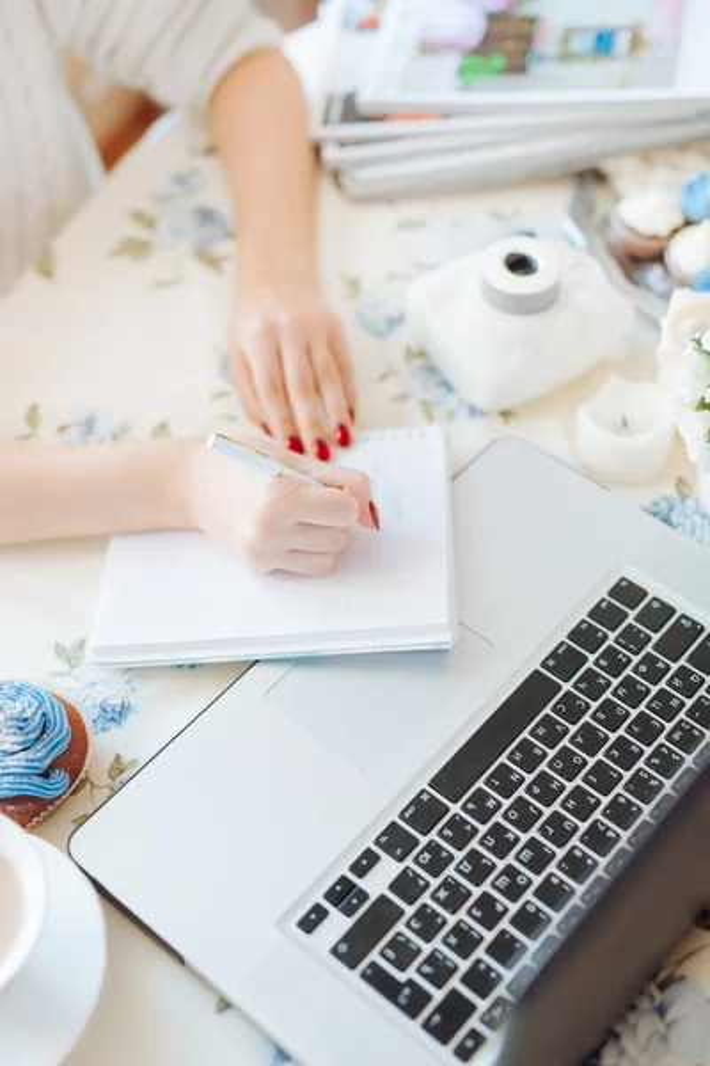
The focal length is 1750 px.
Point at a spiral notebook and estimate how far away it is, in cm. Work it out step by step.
Pixel: (281, 604)
Edges: (93, 636), (451, 537)
Apparent size = sqrt((451 - 93)^2 + (636 - 537)^2) = 371 px
Real size ≈ 19.3 cm
Distance from the camera = focal length * real size / apparent size = 1750 * 19.3 / 371 = 91.0 cm
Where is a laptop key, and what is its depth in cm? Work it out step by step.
Pixel: (494, 736)
Edges: (441, 795), (551, 677)
Apparent size = sqrt((551 - 441)^2 + (795 - 677)^2) = 161 px
Real size ≈ 7.8 cm
Distance from the camera = focal length * real size / apparent size = 1750 * 7.8 / 161 = 84.8 cm
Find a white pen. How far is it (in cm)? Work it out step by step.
Pixel: (256, 459)
Edges: (208, 437), (320, 487)
Apparent size = sqrt((320 - 208)^2 + (487 - 437)^2) = 123 px
Real size ≈ 6.3 cm
Distance from the camera = focal length * real size / apparent size = 1750 * 6.3 / 123 = 89.6 cm
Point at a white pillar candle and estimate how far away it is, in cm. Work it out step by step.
Pixel: (625, 430)
Edges: (604, 480), (648, 382)
Apparent size = sqrt((648 - 604)^2 + (480 - 382)^2) = 107 px
Real size ≈ 5.8 cm
Distance from the camera = focal length * real size / apparent size = 1750 * 5.8 / 107 = 94.9 cm
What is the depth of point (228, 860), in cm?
82.1
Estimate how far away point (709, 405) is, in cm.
77.8
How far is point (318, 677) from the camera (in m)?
0.88
